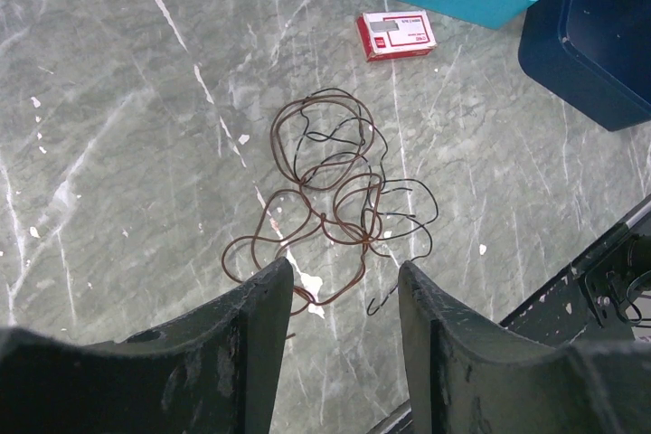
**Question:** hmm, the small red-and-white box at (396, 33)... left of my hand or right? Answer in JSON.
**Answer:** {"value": "right"}

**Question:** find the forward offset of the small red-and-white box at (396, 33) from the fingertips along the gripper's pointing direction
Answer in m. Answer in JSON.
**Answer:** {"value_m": 0.267}

